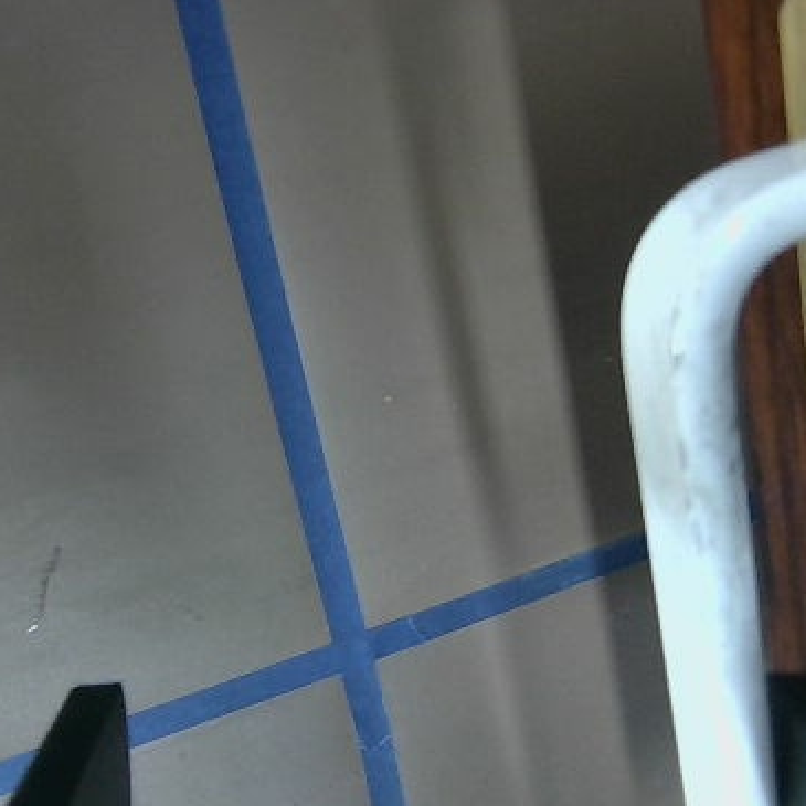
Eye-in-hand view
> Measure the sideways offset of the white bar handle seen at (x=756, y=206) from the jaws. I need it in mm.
36 millimeters to the right to line up with the white bar handle seen at (x=756, y=206).
